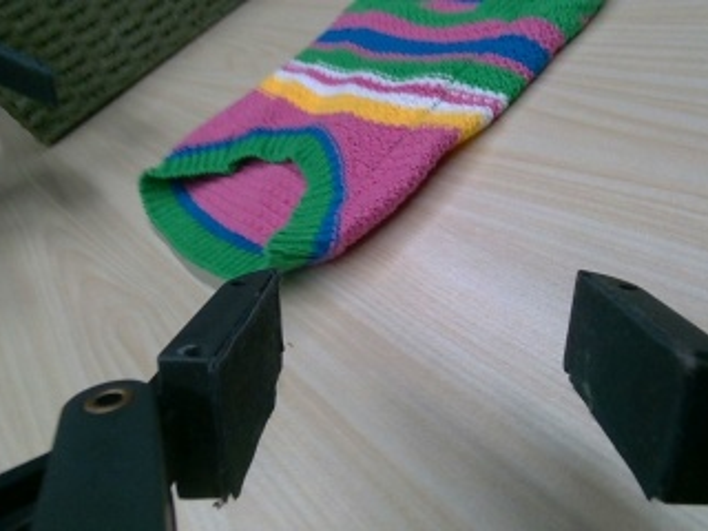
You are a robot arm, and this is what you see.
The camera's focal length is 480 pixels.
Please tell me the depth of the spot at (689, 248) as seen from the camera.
135mm
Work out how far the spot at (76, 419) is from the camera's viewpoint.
63mm
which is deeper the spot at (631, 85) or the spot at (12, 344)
The spot at (12, 344)
